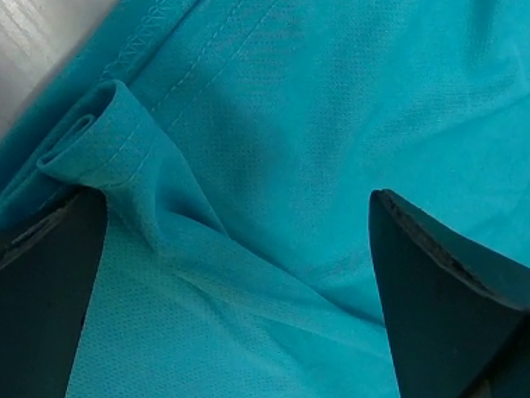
(1) how far left-right is the cloth near (399, 32) relative to the hand
(in cm)
Solution: 5.4 cm right
(2) Along the approach direction, how far must the gripper still advance to reach the cloth near (399, 32) (cm)?
Solution: Approx. 7.0 cm
